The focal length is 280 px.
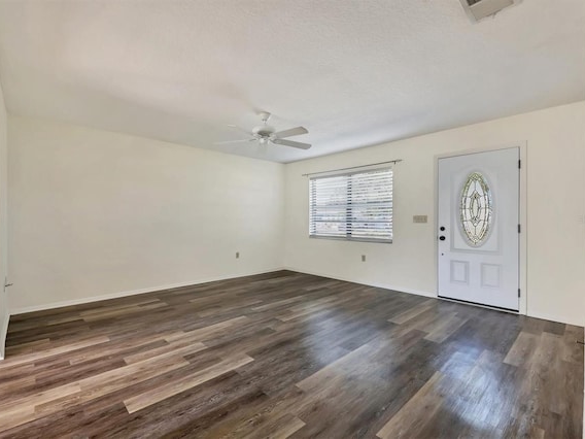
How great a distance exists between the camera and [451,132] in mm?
4207

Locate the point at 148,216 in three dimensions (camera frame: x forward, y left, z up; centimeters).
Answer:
(467, 240, 4)

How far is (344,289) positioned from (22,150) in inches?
199

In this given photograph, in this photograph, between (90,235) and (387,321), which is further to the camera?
(90,235)

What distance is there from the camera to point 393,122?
384 cm

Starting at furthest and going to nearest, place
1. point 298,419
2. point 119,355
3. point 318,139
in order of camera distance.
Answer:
point 318,139 → point 119,355 → point 298,419

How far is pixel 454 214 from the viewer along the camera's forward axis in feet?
13.7

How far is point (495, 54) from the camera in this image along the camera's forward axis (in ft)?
7.48

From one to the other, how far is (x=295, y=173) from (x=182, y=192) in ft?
8.48

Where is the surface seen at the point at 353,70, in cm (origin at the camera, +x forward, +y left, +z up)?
(250, -54, 130)

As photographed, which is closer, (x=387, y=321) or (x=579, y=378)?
(x=579, y=378)

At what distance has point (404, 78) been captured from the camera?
2.65m

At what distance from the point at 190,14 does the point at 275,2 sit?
0.57 m

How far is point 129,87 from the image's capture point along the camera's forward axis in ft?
9.14

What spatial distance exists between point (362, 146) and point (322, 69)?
2886 mm

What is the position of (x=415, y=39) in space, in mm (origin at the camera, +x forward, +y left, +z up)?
(2085, -892, 1305)

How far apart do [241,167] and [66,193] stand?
3.02 metres

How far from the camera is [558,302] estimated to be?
11.2 ft

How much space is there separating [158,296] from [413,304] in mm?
3853

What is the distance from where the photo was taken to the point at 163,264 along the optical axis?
4.84 metres

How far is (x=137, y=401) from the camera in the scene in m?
1.92

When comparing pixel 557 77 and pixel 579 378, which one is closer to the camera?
pixel 579 378

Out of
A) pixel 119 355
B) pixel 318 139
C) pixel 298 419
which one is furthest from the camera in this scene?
pixel 318 139
